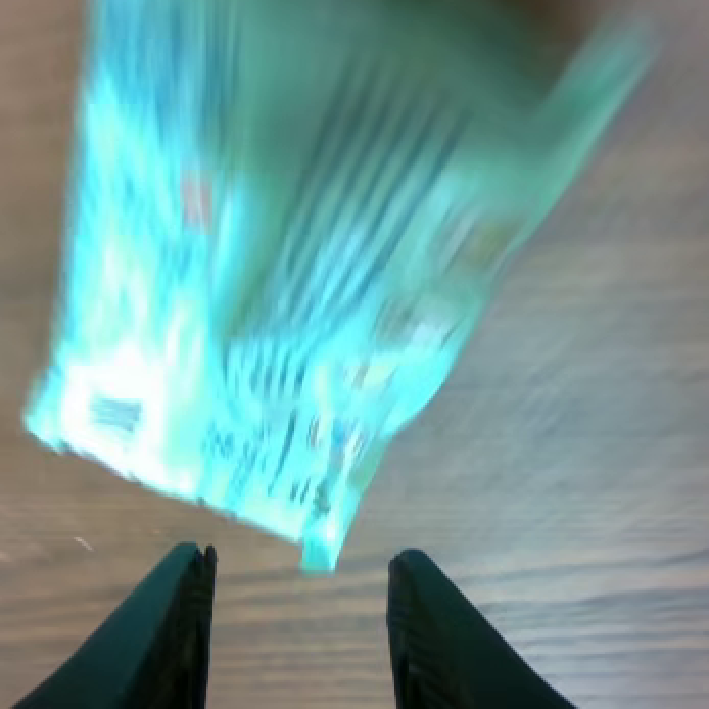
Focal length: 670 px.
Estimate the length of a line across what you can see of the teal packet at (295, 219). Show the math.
True span ≈ 7.2 cm
Endpoints: (76, 114), (483, 309)
Span in the image = √((483 − 76)² + (309 − 114)²) = 451 px
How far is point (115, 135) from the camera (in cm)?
10.3
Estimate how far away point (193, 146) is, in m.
0.100
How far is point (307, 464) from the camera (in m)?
0.137
